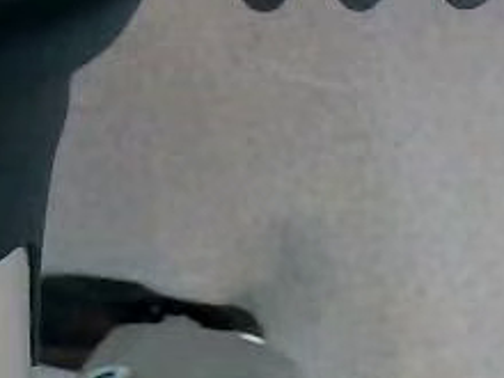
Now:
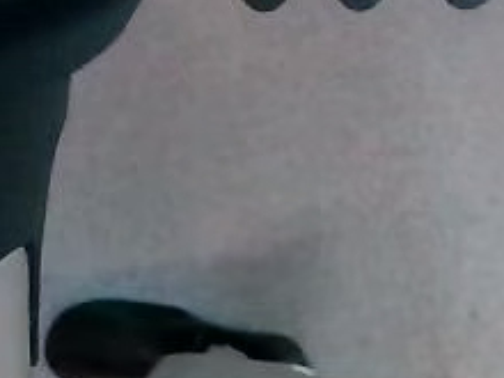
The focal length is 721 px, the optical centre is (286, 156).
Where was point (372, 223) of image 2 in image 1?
[329, 202]
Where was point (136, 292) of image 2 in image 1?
[96, 261]
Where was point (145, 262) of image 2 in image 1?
[106, 232]
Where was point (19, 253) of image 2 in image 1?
on the gripper
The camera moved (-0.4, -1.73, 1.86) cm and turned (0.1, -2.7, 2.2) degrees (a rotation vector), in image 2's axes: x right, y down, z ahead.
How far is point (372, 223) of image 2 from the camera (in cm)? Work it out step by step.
Same point in image 1: (329, 202)
Lens distortion: small
Without the rotation = (329, 202) rotated by (-0.1, 2.7, -2.2) degrees = (365, 201)
Shift in y = 201 − 223 = -22 px
Pixels from centre = 201 − 156 = 45 px
Depth = (focal length × move down − pixels from centre × move ahead) ÷ shift = (721 × (-1.73) − 45 × 1.86) ÷ (-22) = (-1247.33 − 83.7) ÷ (-22) = -1331.03 ÷ (-22) = 60.5 cm
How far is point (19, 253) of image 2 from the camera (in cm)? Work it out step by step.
Same point in image 1: it moves with the camera, so can't triangulate
Estimated depth ≈ 7.9 cm
